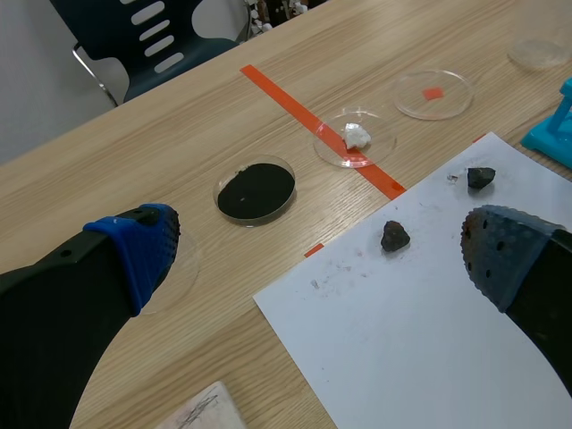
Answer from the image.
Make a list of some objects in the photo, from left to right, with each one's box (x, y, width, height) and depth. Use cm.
1. dark blue chair: [50, 0, 187, 105]; 99.4 cm
2. clear petri dish: [141, 229, 58, 86]; 33.3 cm
3. petri dish with black powder: [214, 156, 82, 70]; 37.5 cm
4. white paper sheet: [255, 134, 317, 295]; 27.7 cm
5. clear petri dish: [313, 107, 84, 61]; 40.3 cm
6. white rock: [343, 123, 28, 26]; 38.3 cm
7. dark rock: [381, 221, 29, 31]; 30.2 cm
8. clear petri dish: [393, 70, 81, 51]; 42.0 cm
9. dark rock: [467, 167, 29, 22]; 32.0 cm
10. clear petri dish: [508, 39, 64, 30]; 42.1 cm
11. clear plastic cup: [509, 0, 63, 69]; 41.1 cm

